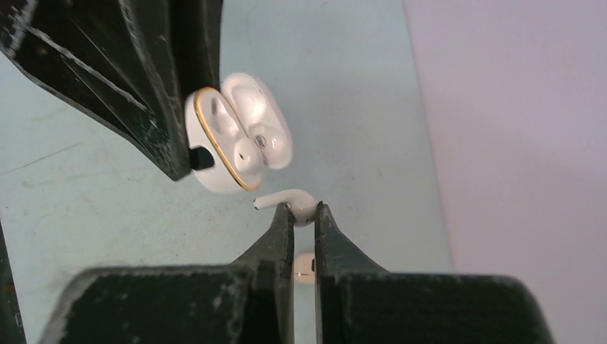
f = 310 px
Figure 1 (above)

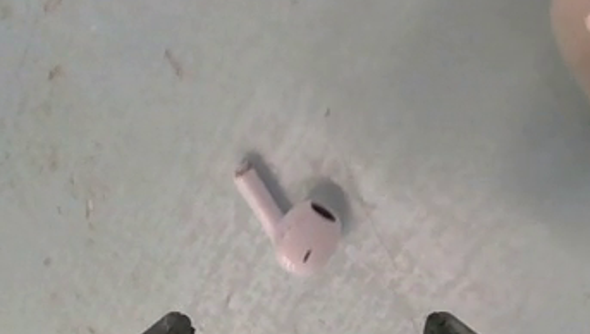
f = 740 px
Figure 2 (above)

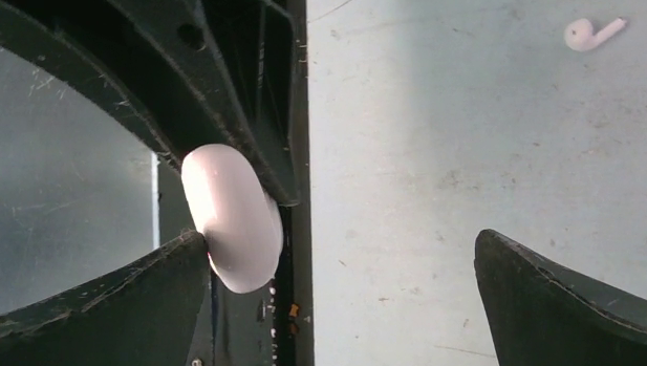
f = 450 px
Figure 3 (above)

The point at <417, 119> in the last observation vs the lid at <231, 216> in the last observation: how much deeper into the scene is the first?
That's about 144 mm.
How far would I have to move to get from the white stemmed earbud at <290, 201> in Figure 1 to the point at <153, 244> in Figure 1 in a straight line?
Around 286 mm, point to point.
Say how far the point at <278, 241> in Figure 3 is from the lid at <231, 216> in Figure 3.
They're about 23 mm apart.
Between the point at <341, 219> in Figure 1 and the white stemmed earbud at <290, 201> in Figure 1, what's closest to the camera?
The closer one is the white stemmed earbud at <290, 201> in Figure 1.
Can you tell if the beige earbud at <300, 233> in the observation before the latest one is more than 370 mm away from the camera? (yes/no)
no
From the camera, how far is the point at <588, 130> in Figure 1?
Estimated at 475 mm.
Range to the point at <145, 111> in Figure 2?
The camera is 193 mm from the point at <145, 111> in Figure 2.
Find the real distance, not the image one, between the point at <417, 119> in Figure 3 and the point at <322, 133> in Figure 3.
Around 73 mm, point to point.
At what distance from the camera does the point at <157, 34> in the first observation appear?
It's about 108 mm away.
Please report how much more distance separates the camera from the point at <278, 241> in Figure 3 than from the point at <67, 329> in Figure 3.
The point at <278, 241> in Figure 3 is farther by 98 mm.
